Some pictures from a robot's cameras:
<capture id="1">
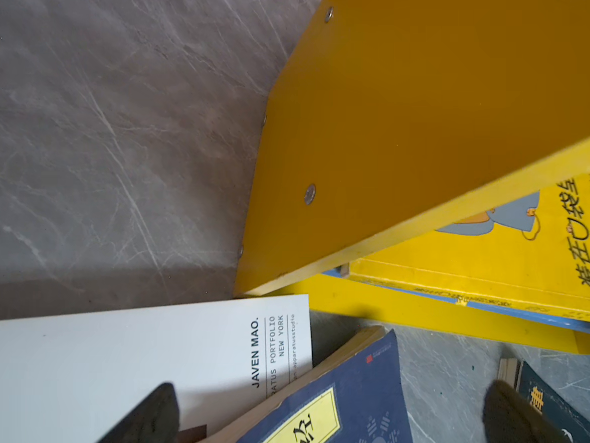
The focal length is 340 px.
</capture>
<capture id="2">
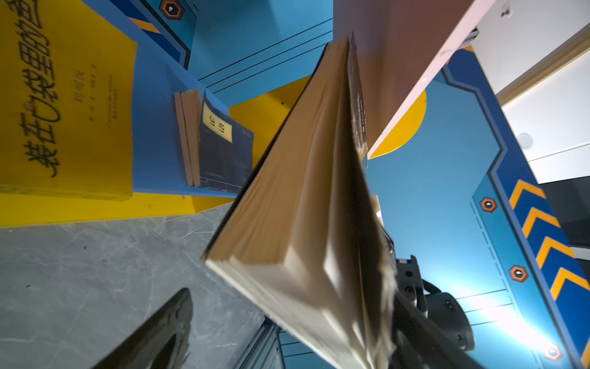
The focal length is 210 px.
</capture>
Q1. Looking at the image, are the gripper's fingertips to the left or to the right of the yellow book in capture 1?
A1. left

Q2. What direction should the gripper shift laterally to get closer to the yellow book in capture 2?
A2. left

